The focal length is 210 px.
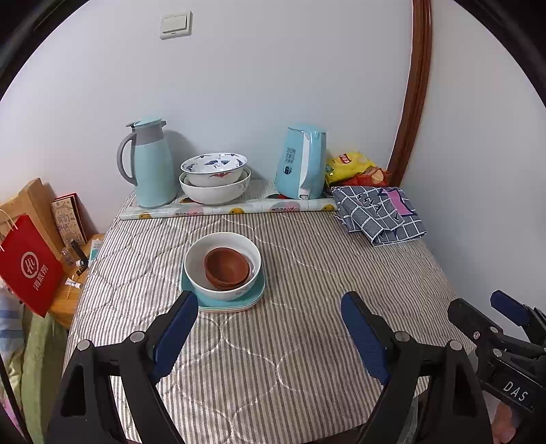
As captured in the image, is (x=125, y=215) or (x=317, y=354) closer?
(x=317, y=354)

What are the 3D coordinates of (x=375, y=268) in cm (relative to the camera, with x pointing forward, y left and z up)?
(43.1, -23.9, -7.0)

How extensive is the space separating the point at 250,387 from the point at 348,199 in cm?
47.2

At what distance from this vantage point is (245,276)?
322 millimetres

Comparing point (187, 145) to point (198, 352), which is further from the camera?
point (187, 145)

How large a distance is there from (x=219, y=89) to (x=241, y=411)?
721 millimetres

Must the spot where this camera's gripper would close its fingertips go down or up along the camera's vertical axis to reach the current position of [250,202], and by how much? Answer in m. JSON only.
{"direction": "up", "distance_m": 0.125}

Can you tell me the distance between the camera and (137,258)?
0.399m

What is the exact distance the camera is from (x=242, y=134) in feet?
1.917

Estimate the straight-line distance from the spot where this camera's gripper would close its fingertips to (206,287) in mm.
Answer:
209

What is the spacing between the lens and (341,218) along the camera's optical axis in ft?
1.759

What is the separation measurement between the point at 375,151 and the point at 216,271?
72.4 cm

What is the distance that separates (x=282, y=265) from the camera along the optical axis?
421 mm

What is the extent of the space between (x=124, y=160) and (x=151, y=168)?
208 mm

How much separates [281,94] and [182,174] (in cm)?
37.2

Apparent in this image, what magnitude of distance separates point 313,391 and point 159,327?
0.274m

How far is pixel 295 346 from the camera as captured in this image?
29.9 centimetres

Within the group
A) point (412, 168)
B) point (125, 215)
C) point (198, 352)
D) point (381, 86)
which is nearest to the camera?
point (198, 352)

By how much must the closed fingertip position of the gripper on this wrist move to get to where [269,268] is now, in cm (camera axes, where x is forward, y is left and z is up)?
(28.2, 0.1, -2.7)

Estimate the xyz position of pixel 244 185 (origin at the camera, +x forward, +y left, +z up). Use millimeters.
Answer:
(521, 64, 131)

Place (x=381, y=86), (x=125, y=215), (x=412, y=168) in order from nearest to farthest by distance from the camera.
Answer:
(x=125, y=215) → (x=381, y=86) → (x=412, y=168)

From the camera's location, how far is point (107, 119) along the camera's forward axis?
432mm

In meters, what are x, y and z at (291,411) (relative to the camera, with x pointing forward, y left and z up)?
(0.219, -0.030, -0.244)

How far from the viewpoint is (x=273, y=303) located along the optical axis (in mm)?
357

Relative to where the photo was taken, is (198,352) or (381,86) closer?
(198,352)

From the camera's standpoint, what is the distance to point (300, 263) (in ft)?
1.409

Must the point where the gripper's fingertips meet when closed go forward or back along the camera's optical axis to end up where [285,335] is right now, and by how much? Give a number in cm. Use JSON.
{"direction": "forward", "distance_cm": 18.2}
